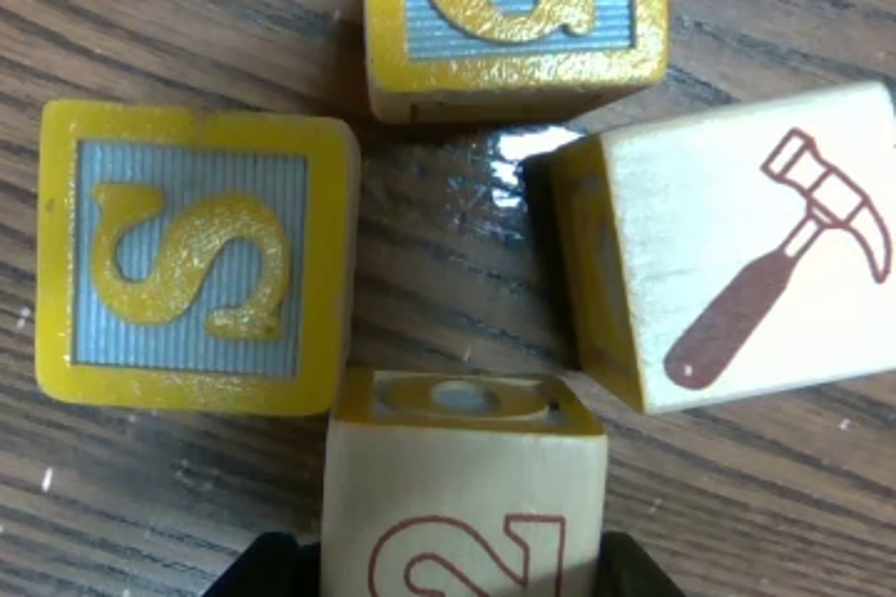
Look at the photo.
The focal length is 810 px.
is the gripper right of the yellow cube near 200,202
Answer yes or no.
yes

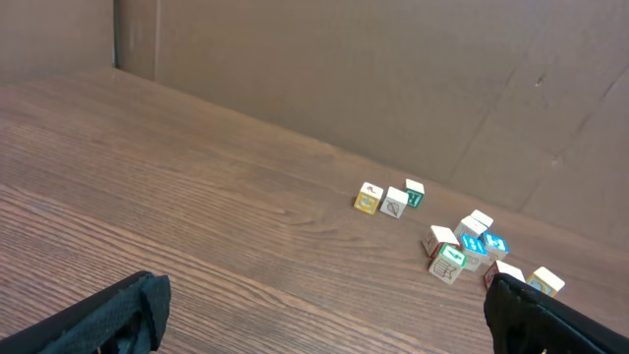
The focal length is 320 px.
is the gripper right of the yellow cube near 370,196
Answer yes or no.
no

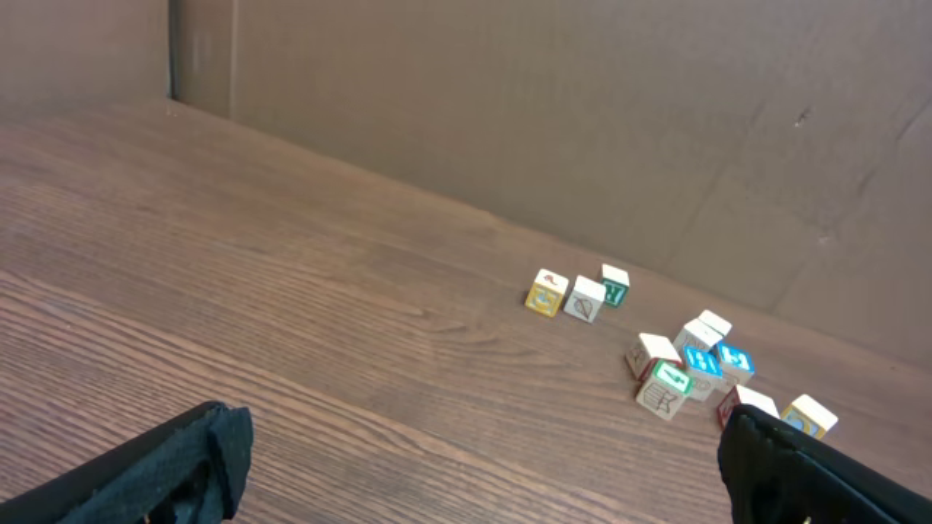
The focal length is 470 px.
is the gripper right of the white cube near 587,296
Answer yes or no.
no

